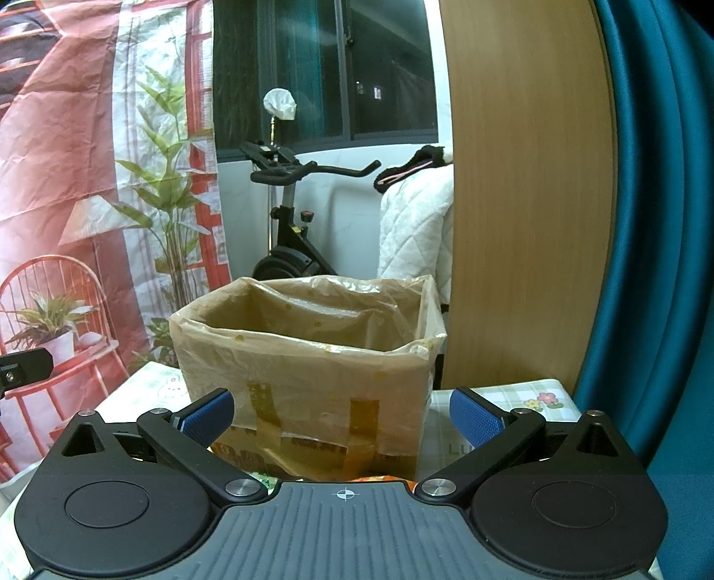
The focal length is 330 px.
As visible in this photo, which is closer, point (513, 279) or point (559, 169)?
point (559, 169)

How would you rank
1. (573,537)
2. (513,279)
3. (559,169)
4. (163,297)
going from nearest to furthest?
1. (573,537)
2. (559,169)
3. (513,279)
4. (163,297)

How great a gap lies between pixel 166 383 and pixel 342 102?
1595 millimetres

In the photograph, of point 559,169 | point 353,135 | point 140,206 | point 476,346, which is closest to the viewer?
point 559,169

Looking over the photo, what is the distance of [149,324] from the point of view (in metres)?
1.051

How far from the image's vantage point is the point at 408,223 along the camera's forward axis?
0.860 meters

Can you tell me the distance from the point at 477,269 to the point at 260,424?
523 millimetres

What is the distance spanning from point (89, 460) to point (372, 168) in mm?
1461

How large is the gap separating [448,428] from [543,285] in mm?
344

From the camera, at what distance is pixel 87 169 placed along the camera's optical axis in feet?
2.389

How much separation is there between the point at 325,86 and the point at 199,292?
4.383 feet

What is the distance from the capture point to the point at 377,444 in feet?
1.142

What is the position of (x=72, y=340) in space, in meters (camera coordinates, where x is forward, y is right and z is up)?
(0.807, -0.882, -0.090)

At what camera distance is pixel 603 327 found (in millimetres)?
530

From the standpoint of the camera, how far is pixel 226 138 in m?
1.676

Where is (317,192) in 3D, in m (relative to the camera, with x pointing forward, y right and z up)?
(1.664, -0.153, 0.625)

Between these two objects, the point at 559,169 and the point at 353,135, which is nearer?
the point at 559,169

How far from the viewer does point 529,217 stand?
561mm

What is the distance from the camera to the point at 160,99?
85.4cm

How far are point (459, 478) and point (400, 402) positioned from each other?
0.267 metres

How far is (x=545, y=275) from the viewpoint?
58.5 centimetres

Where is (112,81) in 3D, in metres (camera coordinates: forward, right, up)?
(0.681, -0.760, 0.747)

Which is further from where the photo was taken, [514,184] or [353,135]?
[353,135]
